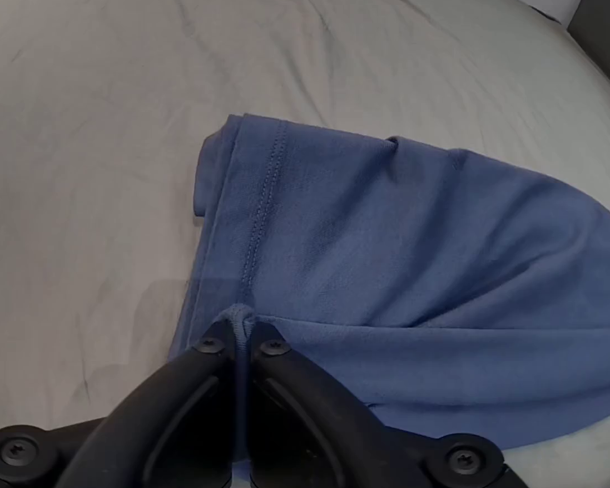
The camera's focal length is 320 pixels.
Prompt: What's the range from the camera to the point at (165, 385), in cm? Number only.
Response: 6.9

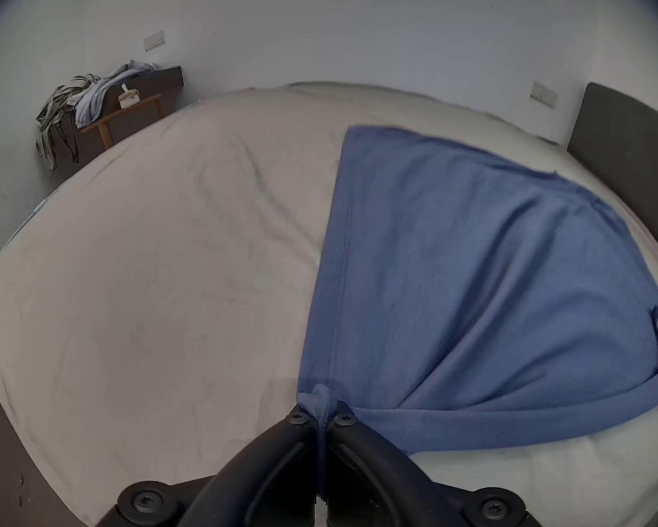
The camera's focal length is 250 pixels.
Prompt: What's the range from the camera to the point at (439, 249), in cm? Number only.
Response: 19.8

